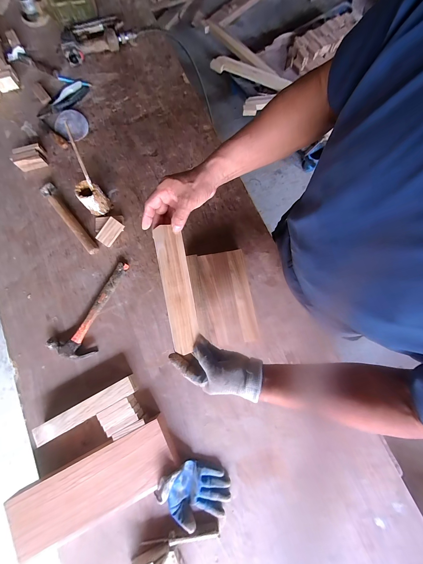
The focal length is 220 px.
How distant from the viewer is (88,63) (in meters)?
0.797

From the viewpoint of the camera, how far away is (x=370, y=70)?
221mm

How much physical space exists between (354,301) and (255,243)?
1.368 feet

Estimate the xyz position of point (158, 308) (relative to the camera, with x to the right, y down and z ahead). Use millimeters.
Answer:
(-154, 78, 644)

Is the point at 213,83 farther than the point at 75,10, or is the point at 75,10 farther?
the point at 213,83

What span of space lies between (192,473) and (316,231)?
0.616 meters

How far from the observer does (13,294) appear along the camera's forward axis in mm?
633

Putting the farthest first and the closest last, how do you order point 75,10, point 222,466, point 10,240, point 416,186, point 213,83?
point 213,83 > point 75,10 > point 10,240 > point 222,466 > point 416,186

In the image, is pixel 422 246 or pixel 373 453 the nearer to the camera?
pixel 422 246

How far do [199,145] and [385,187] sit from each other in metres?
0.679

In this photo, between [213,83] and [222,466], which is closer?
[222,466]

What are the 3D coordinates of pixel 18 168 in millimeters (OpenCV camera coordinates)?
(-606, -356, 696)

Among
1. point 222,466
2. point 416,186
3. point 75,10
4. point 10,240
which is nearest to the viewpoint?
point 416,186

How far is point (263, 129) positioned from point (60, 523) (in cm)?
90.2

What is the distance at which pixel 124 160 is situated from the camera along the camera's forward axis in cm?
72.6

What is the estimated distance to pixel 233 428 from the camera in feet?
1.908

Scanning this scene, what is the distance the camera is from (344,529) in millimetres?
541

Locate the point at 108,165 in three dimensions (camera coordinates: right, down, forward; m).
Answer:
(-0.337, -0.381, 0.725)

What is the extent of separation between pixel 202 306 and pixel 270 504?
51.7 cm

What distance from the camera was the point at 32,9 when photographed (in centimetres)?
77.6

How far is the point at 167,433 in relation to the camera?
1.845 ft

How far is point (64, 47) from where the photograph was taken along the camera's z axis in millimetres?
732

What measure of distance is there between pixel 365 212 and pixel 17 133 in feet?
3.376
